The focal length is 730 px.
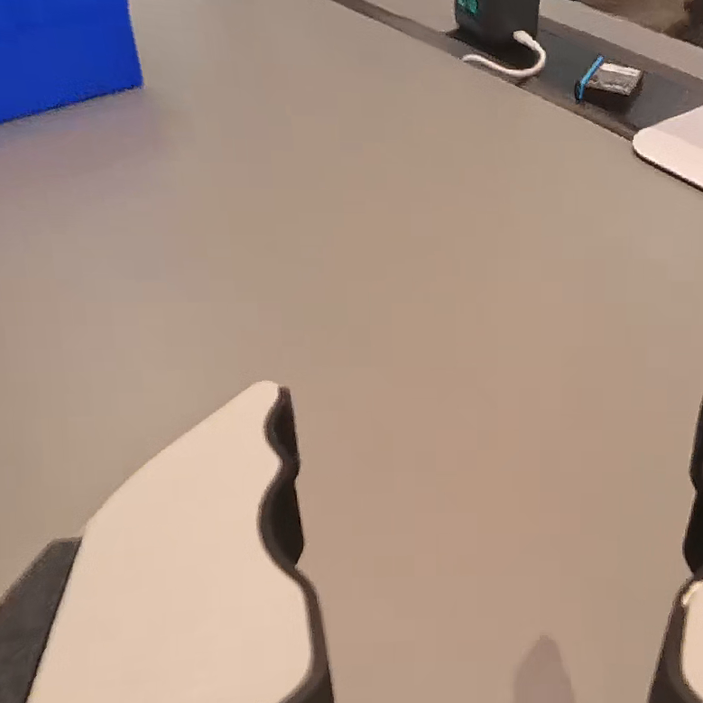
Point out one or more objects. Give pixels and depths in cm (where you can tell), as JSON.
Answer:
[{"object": "bare table", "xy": [382, 277], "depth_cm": 39.3}, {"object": "white cable", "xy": [539, 60]}]

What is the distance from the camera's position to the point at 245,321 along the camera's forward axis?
377 millimetres

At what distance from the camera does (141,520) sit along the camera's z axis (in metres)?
0.097

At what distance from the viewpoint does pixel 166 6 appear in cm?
73.6

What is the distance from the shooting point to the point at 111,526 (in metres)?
0.096

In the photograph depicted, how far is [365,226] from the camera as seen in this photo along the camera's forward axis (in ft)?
1.423

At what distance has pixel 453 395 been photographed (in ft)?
1.051

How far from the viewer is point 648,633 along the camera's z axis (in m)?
0.222
